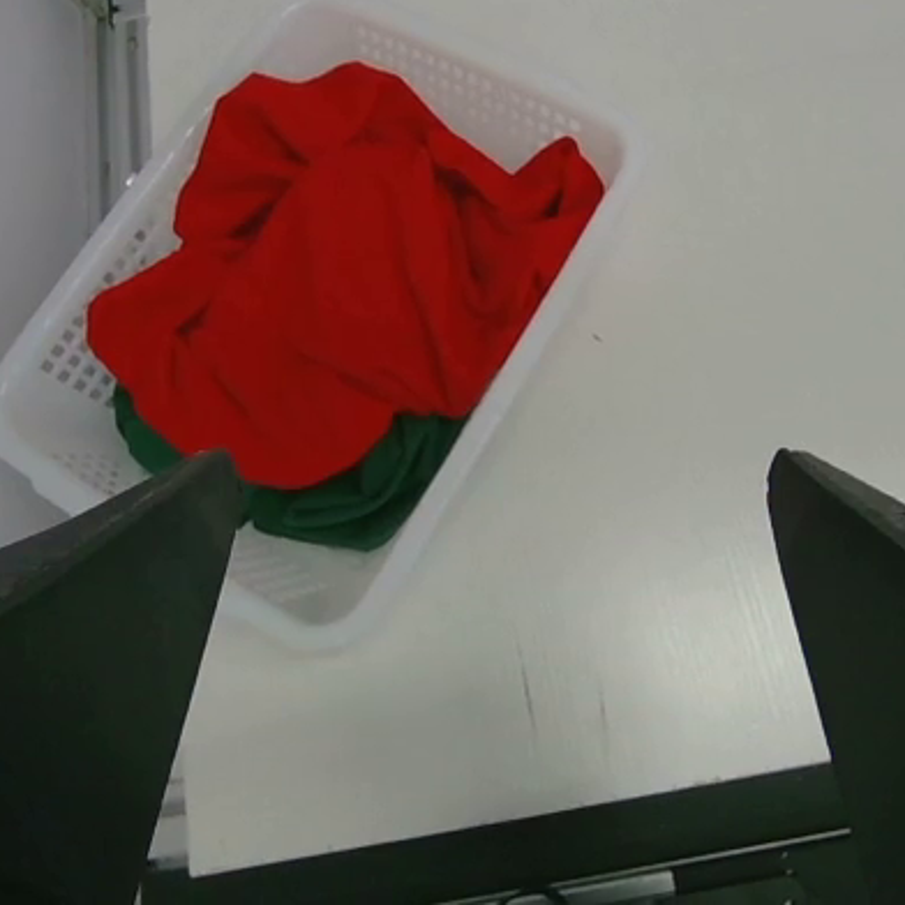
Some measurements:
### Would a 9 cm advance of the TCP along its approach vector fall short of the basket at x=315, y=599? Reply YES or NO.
YES

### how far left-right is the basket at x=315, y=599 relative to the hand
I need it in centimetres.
10.8 cm to the left

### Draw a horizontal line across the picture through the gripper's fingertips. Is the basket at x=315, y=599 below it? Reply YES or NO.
YES

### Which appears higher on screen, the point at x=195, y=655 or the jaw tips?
the jaw tips

